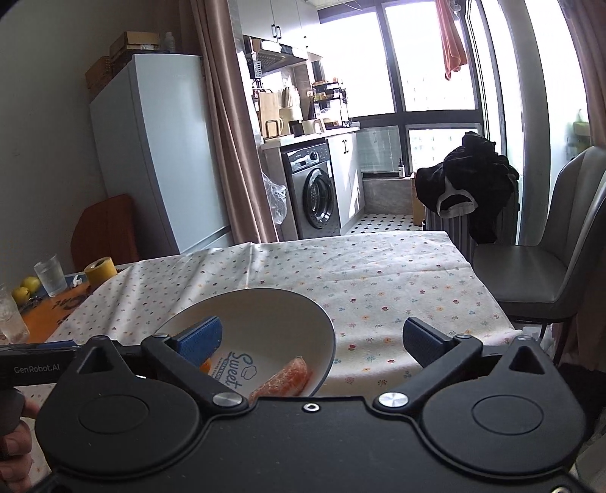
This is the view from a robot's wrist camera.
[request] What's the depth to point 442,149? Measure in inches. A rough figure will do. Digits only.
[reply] 96
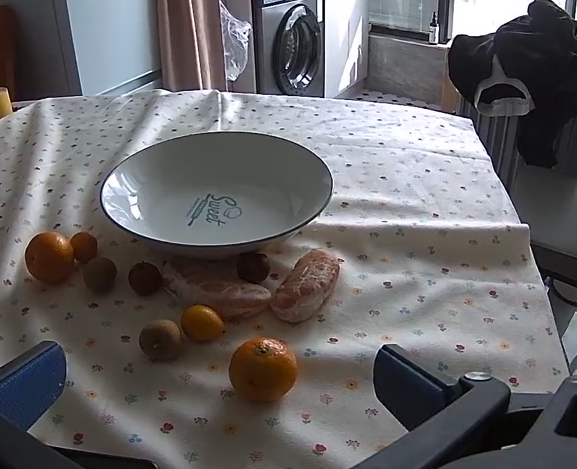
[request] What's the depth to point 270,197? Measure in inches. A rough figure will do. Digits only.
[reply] 18
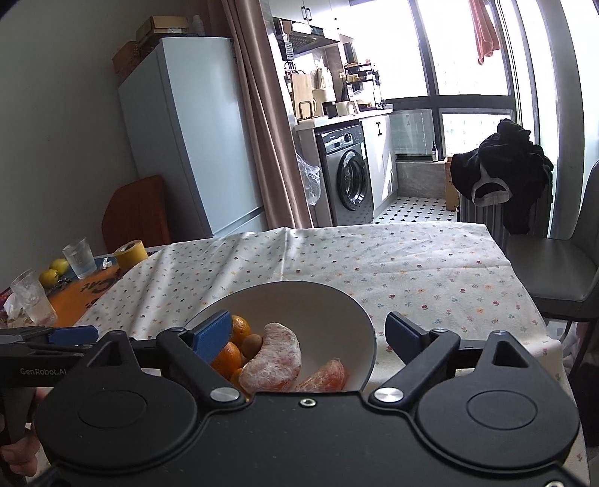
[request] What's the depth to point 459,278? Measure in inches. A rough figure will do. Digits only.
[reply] 13
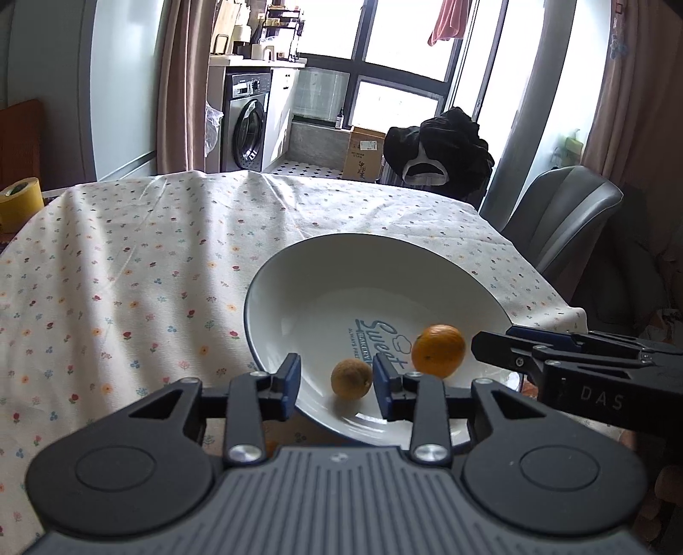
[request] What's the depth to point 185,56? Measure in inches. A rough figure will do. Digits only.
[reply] 32
